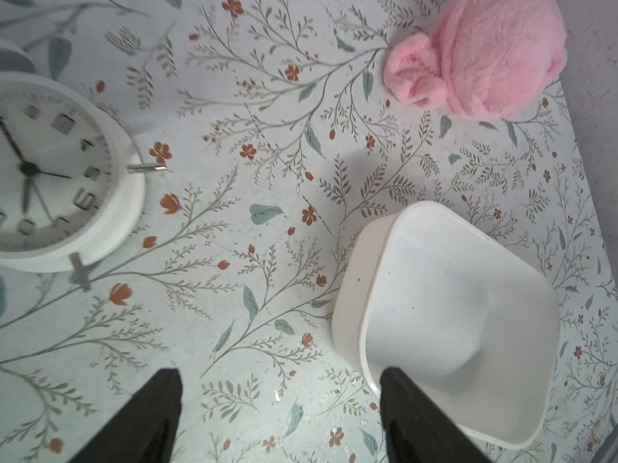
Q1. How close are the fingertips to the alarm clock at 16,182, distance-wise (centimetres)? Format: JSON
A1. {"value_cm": 17.6}

